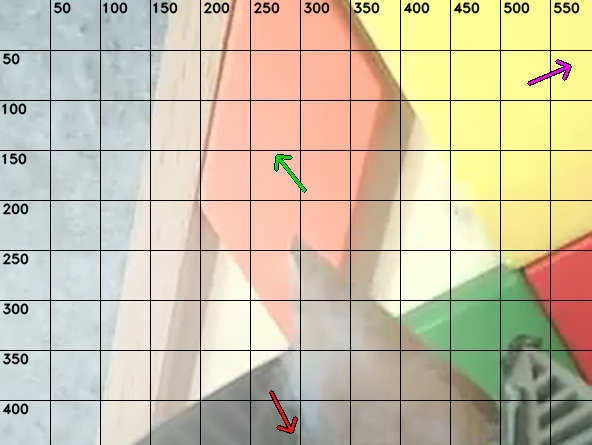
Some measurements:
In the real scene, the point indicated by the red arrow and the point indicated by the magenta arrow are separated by 6 centimeters, point to point.
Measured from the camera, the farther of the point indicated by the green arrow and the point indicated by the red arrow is the point indicated by the green arrow.
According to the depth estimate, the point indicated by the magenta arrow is 13 centimeters from the camera.
